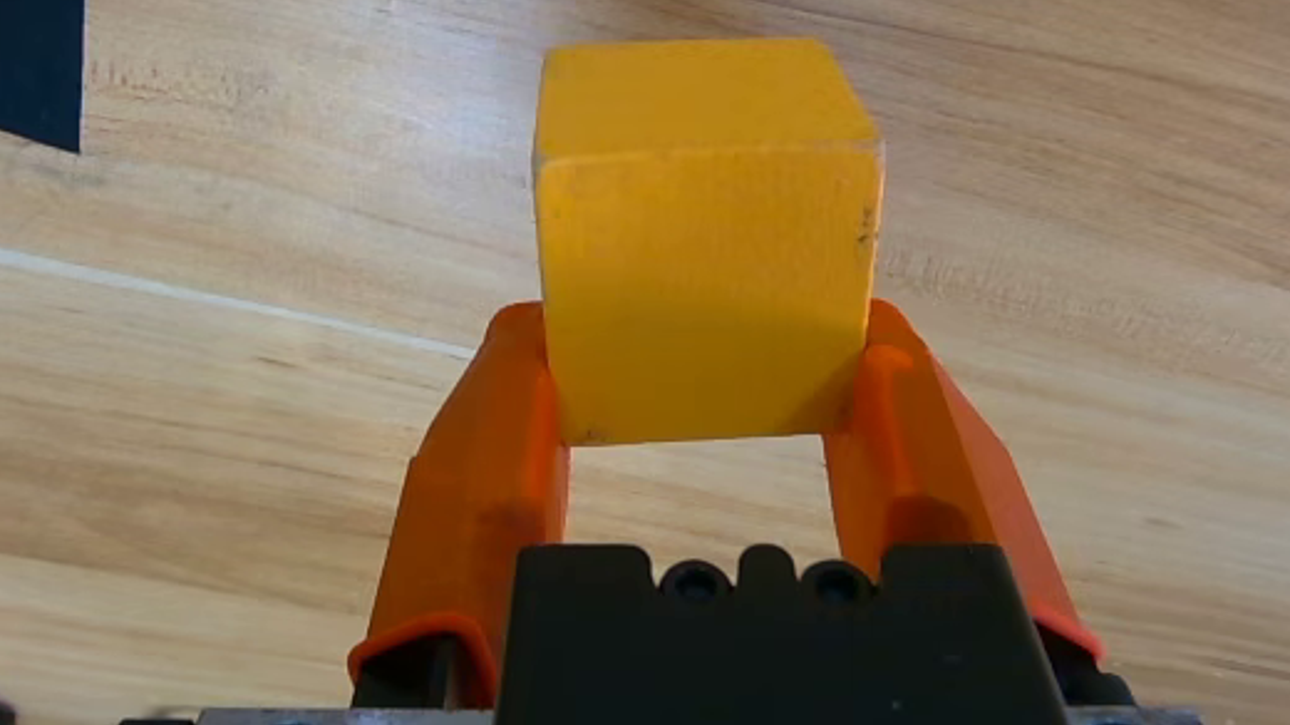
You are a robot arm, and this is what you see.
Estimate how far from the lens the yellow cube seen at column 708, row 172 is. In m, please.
0.110
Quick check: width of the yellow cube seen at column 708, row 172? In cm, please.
4.0
